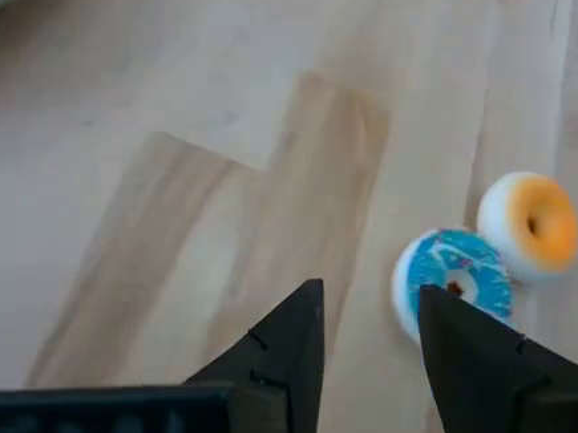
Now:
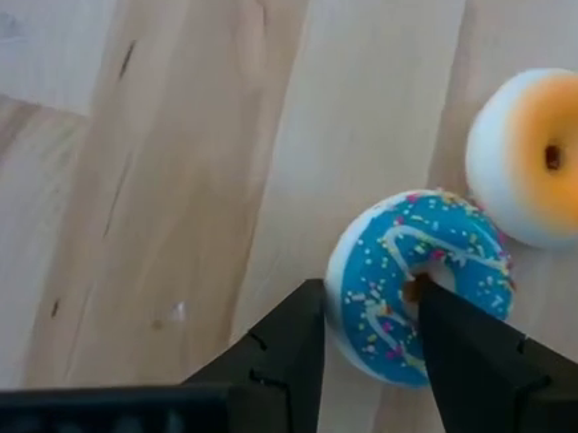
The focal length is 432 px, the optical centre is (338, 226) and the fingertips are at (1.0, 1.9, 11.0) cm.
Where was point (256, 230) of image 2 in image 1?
[359, 248]
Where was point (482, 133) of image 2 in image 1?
[488, 206]
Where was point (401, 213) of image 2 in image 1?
[440, 236]
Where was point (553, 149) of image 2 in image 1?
[532, 221]
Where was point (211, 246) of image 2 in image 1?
[332, 255]
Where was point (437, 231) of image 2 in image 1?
[462, 247]
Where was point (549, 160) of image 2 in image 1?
[530, 227]
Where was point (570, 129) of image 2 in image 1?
[541, 209]
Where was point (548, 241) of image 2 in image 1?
[534, 277]
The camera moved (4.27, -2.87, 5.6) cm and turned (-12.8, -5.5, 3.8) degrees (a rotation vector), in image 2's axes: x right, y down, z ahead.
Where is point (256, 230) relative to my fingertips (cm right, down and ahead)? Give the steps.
In image 1: (359, 248)
Lens distortion: small
Without the rotation = (359, 248) rotated by (12.8, 5.5, -3.8) degrees = (400, 148)
Disparity in x = 400 − 256 = 144 px
Pixels from centre = 400 − 338 = 62 px
Depth = (focal length × move right − pixels from centre × move ahead) / disparity = (432 × 4.27 − 62 × 5.6) / 144 = (1844.64 − 347.2) / 144 = 1497.44 / 144 = 10.4 cm
Right of the camera = (x − centre x) × depth / focal length = (256 − 338) × 10.4 / 432 = -2.0 cm
Down from the camera = (y − centre y) × depth / focal length = (230 − 226) × 10.4 / 432 = 0.1 cm
From the fingertips = (right, down, depth) − fingertips = (-2.0, 0.1, 10.4) − (1.0, 1.9, 11.0) = (-3.0, -1.8, -0.6) cm
Would the fingertips close on that exact spot? no
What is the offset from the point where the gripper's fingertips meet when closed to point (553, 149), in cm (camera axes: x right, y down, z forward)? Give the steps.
In image 1: (532, 221)
Lens distortion: small
Without the rotation = (532, 221) rotated by (12.8, 5.5, -3.8) degrees = (588, 104)
Disparity in y = 104 − 149 = -45 px
Pixels from centre = 104 − 226 = -122 px
Depth = (focal length × move down − pixels from centre × move ahead) / disparity = (432 × (-2.87) − (-122) × 5.6) / (-45) = (-1239.84 − (-683.2)) / (-45) = -556.64 / (-45) = 12.4 cm
Right of the camera = (x − centre x) × depth / focal length = (553 − 338) × 12.4 / 432 = 6.2 cm
Down from the camera = (y − centre y) × depth / focal length = (149 − 226) × 12.4 / 432 = -2.2 cm
From the fingertips = (right, down, depth) − fingertips = (6.2, -2.2, 12.4) − (1.0, 1.9, 11.0) = (5.2, -4.1, 1.4) cm
Would the fingertips close on that exact spot? no
